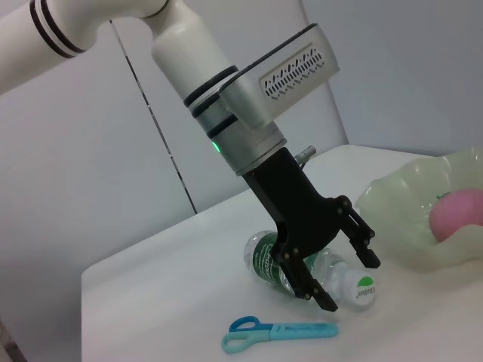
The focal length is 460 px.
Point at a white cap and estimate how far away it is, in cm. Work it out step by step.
Position in the image: (358, 289)
Opposite edges: (341, 288), (375, 288)
Size in pixels = 375 − 341 = 34 px
Real size ≈ 3.2 cm
Distance = focal length × real size ÷ size in pixels = 460 × 3.2 ÷ 34 = 43.3 cm
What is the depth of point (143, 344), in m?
0.540
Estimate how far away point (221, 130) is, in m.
0.381
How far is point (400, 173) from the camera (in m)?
0.590
